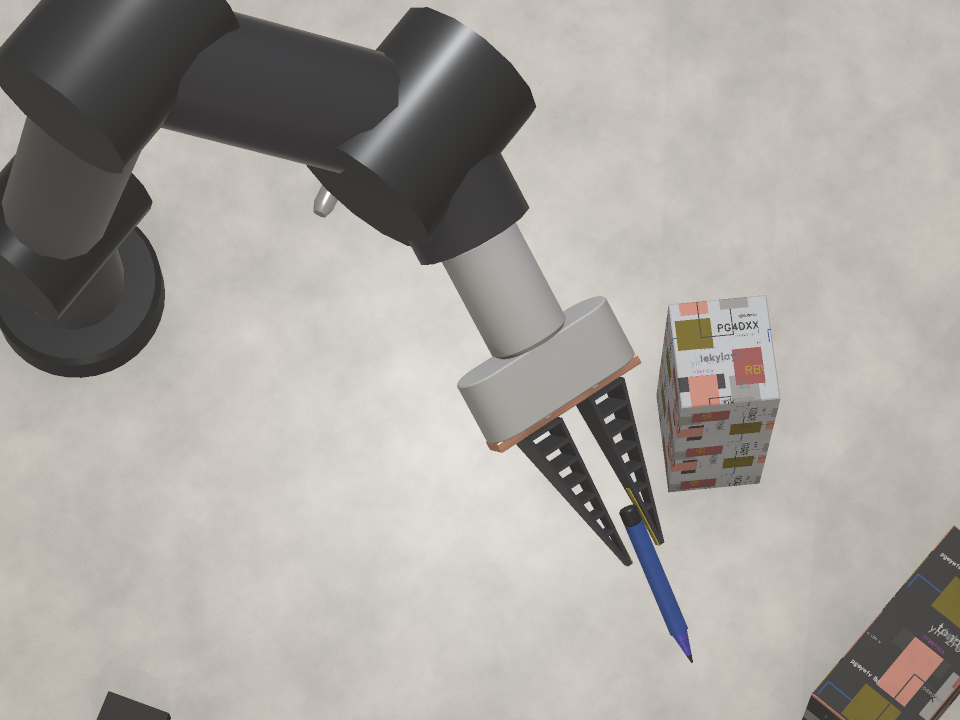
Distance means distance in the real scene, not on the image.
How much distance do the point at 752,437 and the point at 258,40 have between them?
0.564 metres

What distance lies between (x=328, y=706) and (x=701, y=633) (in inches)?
10.38

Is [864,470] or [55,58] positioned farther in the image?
[864,470]

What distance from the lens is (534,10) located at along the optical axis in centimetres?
242.4

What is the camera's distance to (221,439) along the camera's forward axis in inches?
91.18

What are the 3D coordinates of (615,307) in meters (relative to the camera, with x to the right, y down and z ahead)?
(0.097, -0.038, 2.346)

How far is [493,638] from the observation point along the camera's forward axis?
226.7 centimetres

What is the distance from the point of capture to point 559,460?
1903 mm

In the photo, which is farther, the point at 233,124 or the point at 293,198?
the point at 293,198

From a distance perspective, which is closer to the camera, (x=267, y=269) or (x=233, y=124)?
(x=233, y=124)

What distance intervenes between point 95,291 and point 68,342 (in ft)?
0.205

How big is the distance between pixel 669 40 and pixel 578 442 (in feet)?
1.050

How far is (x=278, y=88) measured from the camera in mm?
1780

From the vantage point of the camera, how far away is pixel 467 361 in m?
2.334

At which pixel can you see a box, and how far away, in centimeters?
(717, 393), 212.4 centimeters

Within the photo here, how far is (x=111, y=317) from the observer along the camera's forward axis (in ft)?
7.578

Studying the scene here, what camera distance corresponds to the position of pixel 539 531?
2.292 meters

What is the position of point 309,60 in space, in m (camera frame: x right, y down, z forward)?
(-0.094, -0.165, 1.792)
